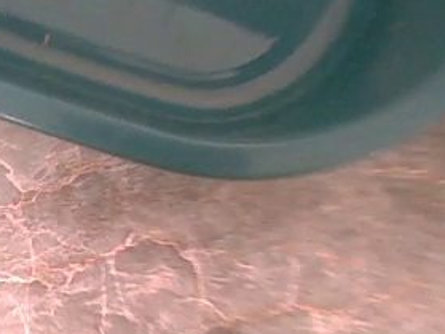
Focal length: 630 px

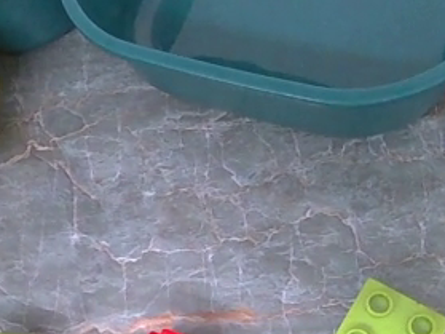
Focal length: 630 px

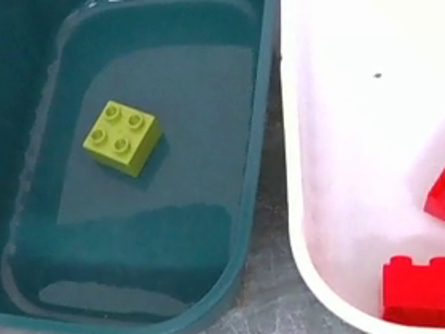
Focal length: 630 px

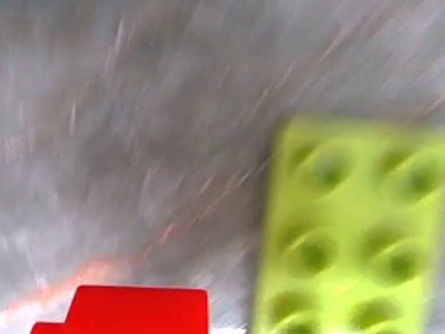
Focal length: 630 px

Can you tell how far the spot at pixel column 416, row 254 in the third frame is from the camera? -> 314 millimeters
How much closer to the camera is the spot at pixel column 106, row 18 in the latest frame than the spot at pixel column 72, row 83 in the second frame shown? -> 180 millimeters
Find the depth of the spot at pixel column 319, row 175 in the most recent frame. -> 122 millimeters
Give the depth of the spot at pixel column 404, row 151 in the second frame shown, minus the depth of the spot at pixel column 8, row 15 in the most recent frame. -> 143 millimeters
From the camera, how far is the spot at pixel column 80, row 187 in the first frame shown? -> 157 millimeters
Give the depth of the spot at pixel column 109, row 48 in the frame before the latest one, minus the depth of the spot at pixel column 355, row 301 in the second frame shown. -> 161 millimeters
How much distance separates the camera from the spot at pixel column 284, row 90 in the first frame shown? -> 156 millimeters
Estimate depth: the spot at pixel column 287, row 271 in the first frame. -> 164 millimeters
